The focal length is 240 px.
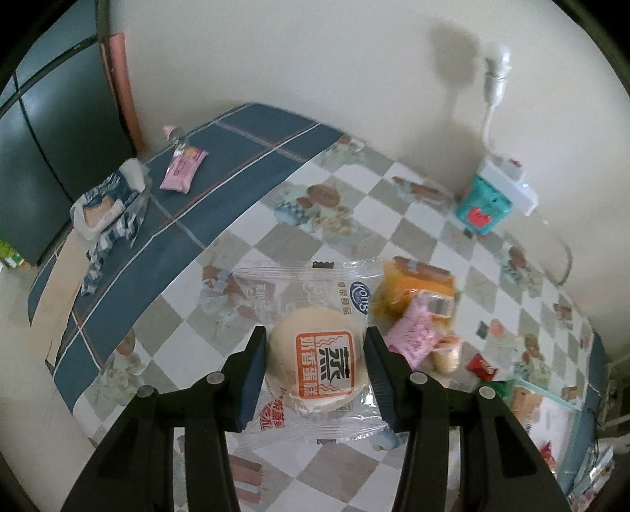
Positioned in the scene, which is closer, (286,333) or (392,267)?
(286,333)

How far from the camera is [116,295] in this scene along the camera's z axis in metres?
0.239

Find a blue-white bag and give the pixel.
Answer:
[106,209]

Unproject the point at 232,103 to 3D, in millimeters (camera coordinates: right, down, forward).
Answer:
(-235, -480, 543)

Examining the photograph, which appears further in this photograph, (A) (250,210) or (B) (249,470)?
(A) (250,210)

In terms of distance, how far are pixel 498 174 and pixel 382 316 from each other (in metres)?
0.288

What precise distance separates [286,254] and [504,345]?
34.5 cm

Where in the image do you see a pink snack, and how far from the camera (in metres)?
(183, 171), 0.313 metres

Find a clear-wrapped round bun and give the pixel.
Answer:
[319,362]

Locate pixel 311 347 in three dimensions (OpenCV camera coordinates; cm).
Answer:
(-0.1, 3.2, 9.9)

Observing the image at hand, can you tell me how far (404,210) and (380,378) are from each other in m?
0.329

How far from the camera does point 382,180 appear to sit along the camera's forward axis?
387 mm

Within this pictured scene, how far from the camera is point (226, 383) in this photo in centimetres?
7.2

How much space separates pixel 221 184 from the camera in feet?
1.130

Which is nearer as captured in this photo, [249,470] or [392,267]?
[249,470]

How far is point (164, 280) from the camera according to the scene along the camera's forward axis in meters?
0.259

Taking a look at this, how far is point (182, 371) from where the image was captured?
0.704 ft

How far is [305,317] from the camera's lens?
0.110 meters

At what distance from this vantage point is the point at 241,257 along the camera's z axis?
0.941ft

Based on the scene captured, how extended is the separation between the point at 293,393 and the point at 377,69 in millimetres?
483
